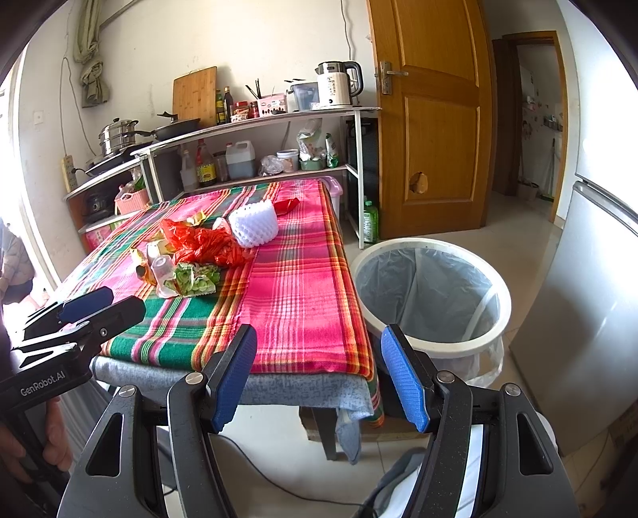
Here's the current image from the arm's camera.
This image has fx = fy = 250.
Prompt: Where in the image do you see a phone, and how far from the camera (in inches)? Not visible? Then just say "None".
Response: None

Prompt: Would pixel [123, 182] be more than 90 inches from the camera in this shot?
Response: nope

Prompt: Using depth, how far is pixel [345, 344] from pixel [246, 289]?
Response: 5.0 inches

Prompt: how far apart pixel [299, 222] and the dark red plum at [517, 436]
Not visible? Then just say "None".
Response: None

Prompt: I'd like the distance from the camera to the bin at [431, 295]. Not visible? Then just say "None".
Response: 16.6 inches

